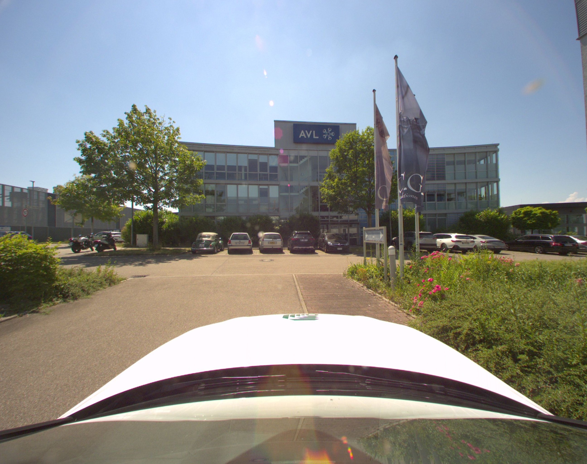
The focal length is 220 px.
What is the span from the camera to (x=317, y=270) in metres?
9.37

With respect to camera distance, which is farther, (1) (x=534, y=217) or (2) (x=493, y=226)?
(1) (x=534, y=217)

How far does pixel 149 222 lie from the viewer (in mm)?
19319

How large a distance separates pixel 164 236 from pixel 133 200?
616 cm

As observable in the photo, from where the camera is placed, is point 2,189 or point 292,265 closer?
point 292,265

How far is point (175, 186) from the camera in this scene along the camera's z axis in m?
16.9

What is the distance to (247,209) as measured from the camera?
83.2 feet

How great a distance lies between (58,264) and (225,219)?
16.9m

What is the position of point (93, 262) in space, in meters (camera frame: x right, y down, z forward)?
(-10.09, 1.53, 10.85)

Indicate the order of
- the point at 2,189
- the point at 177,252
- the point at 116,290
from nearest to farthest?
the point at 116,290 < the point at 177,252 < the point at 2,189

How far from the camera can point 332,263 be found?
37.1ft

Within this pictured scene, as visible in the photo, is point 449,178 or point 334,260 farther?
point 449,178

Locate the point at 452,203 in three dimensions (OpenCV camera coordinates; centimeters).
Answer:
(1881, -327, 2673)

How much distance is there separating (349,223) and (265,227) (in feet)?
44.8

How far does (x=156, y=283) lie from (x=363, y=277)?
629 centimetres

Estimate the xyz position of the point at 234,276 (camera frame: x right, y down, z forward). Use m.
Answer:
(-2.15, 1.56, 7.53)

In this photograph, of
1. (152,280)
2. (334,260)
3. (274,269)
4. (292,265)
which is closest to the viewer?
(152,280)

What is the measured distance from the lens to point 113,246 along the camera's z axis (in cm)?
1581

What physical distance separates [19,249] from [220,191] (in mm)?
22952

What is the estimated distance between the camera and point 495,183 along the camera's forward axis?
87.0 feet

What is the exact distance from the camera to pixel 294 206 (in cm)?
2822

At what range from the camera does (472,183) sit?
1079 inches

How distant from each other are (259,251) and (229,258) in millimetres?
4208
